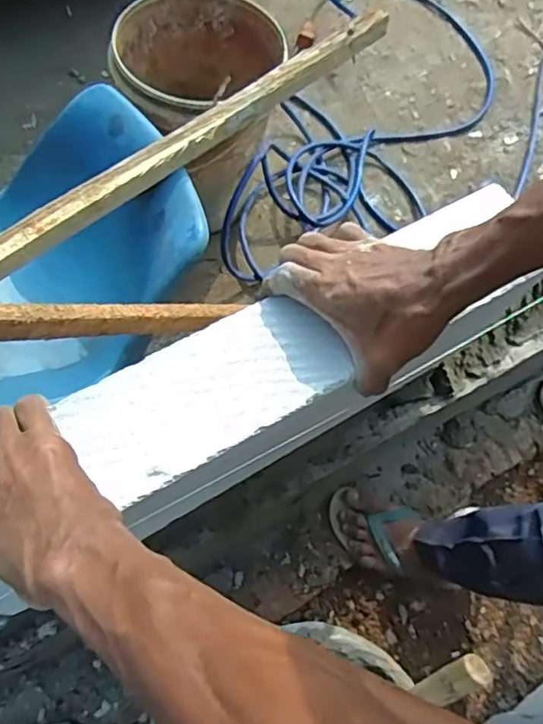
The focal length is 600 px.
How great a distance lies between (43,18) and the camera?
154.1 cm

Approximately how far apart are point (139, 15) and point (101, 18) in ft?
2.21

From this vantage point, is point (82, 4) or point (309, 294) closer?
point (309, 294)

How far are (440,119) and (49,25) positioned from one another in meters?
1.07

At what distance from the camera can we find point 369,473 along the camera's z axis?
3.485ft

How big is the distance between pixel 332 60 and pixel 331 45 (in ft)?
0.07

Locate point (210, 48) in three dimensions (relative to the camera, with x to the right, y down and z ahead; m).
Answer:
(-0.128, -0.631, 1.211)

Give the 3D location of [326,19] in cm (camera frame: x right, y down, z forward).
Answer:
(14.6, -95.9, 172.8)

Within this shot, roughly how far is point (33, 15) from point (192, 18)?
2.119 feet

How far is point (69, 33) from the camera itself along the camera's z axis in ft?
5.30

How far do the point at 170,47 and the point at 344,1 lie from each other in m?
0.80

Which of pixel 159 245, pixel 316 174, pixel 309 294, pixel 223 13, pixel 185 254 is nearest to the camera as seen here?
pixel 309 294

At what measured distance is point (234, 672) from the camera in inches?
9.25

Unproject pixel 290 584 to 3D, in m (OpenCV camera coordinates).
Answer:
(0.025, 0.353, 0.969)

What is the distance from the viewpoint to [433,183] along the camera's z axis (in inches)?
60.57

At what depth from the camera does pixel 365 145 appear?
1.52 m

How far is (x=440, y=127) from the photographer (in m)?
1.62

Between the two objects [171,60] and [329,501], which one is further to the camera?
[171,60]

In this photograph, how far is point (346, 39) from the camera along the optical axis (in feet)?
2.97

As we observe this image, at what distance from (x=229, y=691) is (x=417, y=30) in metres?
1.90

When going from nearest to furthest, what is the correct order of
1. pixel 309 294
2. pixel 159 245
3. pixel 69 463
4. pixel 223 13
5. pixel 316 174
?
pixel 69 463 → pixel 309 294 → pixel 159 245 → pixel 223 13 → pixel 316 174

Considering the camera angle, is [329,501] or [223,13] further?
[223,13]

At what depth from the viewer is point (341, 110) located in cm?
161.0
